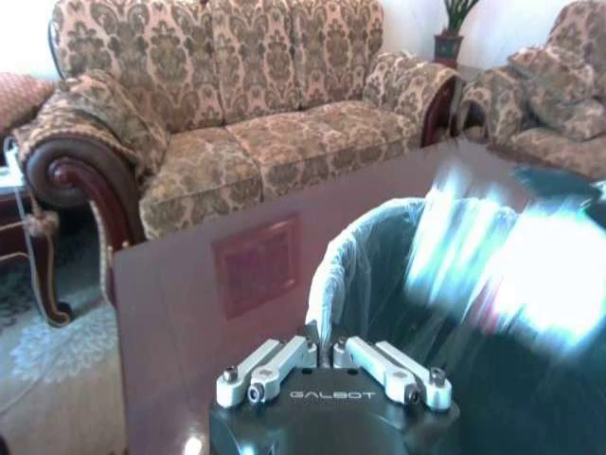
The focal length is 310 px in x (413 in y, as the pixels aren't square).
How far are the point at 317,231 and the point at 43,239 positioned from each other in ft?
3.61

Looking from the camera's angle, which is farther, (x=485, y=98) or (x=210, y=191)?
(x=485, y=98)

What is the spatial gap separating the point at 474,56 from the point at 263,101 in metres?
2.64

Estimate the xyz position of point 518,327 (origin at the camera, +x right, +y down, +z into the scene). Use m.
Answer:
(0.197, 0.068, 0.287)

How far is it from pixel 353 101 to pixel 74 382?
1974 millimetres

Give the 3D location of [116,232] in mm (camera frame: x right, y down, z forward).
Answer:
(-805, 9, 1293)

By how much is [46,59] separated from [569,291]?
2.30 meters

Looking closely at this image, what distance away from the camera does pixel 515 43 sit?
302.3 cm

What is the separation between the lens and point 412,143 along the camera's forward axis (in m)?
1.93

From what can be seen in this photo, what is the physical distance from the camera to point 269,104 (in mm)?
2005

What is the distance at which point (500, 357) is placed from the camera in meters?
0.29

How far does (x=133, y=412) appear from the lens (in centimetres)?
56.4

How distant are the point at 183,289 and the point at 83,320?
962mm

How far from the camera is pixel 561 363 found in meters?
0.26

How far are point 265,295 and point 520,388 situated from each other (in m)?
0.59

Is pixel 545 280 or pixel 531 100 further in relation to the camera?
pixel 531 100

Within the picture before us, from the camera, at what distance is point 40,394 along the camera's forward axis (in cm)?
118.4

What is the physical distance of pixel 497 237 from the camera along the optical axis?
0.31 meters

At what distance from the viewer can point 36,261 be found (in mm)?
1240

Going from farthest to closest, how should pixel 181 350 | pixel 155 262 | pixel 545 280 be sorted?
pixel 155 262 → pixel 181 350 → pixel 545 280

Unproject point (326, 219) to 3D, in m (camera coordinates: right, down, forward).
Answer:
(0.062, -0.027, 1.049)

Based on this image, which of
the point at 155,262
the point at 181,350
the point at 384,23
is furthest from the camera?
the point at 384,23

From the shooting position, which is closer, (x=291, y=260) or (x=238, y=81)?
(x=291, y=260)
